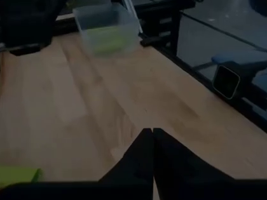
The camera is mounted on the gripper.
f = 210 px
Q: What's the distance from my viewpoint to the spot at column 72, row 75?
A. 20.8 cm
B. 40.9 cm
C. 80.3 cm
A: B
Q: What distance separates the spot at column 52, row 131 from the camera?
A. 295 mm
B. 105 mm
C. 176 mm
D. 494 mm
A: A
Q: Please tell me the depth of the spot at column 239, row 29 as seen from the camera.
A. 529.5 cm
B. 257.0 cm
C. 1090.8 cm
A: B
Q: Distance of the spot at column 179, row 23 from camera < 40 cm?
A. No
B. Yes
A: A
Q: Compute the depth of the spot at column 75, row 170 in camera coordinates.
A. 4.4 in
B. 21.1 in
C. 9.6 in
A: C
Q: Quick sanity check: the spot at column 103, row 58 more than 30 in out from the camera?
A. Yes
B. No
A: B
